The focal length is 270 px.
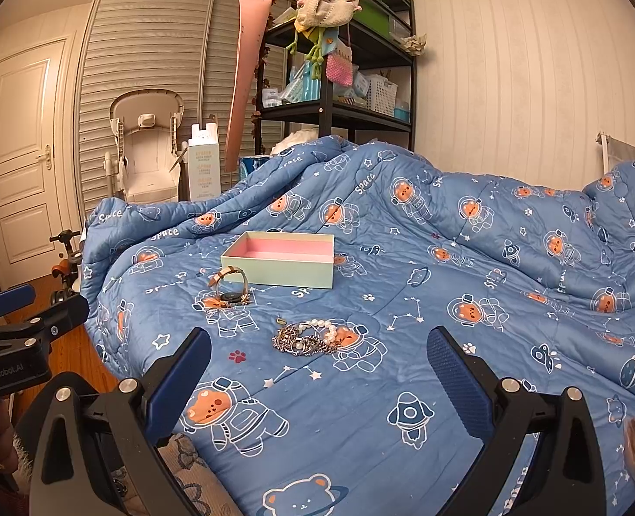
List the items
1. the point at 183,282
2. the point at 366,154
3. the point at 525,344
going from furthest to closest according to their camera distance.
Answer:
the point at 366,154, the point at 183,282, the point at 525,344

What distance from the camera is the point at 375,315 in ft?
1.314

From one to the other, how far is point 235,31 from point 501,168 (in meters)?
2.039

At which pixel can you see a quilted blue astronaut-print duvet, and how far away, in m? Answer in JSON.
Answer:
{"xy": [426, 275], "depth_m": 0.486}

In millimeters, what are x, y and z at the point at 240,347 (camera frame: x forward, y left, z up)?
(308, 94, -110)

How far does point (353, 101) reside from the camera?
1034 mm

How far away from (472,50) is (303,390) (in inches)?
68.33

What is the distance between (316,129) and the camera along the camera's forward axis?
1.084 meters

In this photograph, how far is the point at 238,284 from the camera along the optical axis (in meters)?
0.460

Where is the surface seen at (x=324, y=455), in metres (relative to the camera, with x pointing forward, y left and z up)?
(0.184, -0.006, -0.170)

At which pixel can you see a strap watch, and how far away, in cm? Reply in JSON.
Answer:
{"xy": [230, 288], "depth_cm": 44.6}

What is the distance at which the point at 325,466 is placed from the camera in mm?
174

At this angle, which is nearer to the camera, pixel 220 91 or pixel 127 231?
pixel 127 231

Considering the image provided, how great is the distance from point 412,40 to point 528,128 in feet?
2.665

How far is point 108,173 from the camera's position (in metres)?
1.105

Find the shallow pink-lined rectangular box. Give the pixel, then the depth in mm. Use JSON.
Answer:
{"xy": [280, 262], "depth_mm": 447}

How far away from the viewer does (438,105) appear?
1272mm

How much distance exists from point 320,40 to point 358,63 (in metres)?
0.890

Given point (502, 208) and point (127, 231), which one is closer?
point (127, 231)

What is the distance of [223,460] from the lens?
17.1 centimetres
